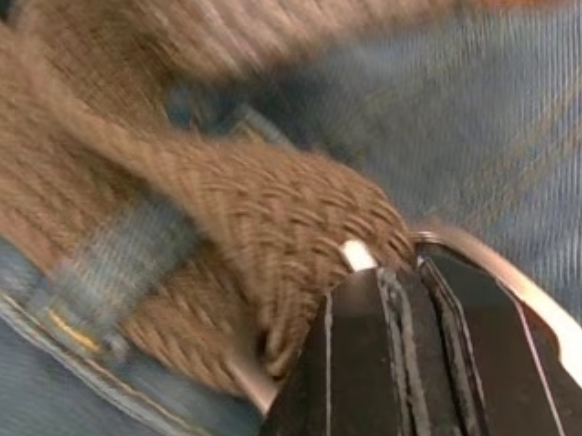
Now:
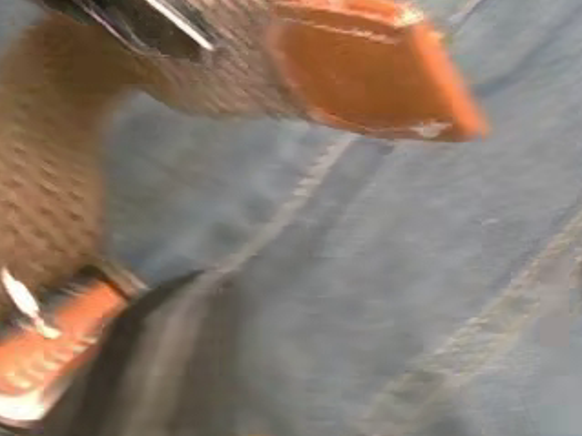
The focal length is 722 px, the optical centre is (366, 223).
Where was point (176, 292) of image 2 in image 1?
on the gripper
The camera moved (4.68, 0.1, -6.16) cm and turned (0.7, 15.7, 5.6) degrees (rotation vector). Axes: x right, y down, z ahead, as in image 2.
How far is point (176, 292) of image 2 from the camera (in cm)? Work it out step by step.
In image 1: it moves with the camera, so can't triangulate
Estimated depth ≈ 8.5 cm
